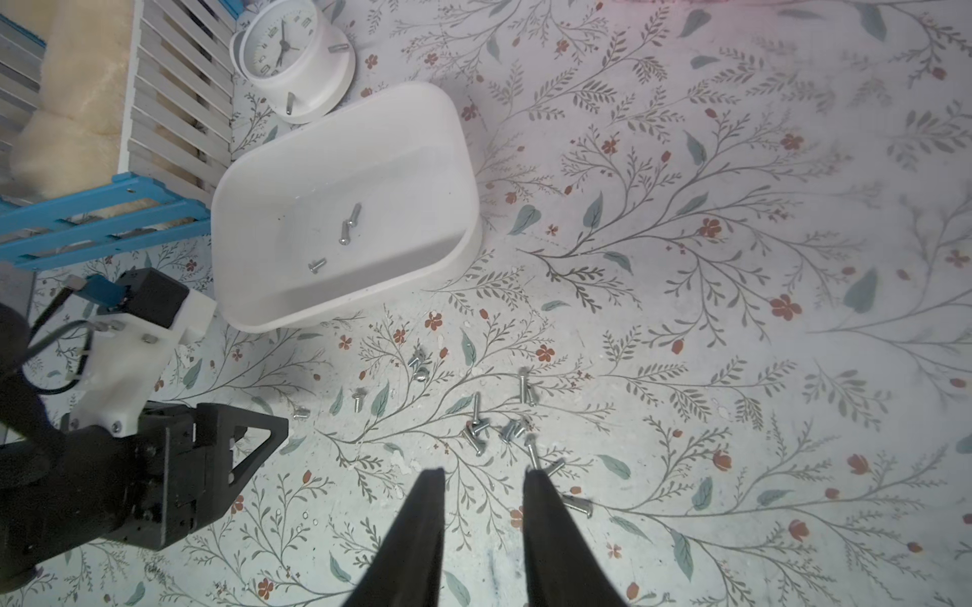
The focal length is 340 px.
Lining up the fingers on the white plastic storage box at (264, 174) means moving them 21.6 cm left and 4.0 cm up.
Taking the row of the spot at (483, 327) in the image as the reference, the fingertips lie below it.
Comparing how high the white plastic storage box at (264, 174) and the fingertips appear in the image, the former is higher.
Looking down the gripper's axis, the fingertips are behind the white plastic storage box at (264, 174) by 28.3 cm.
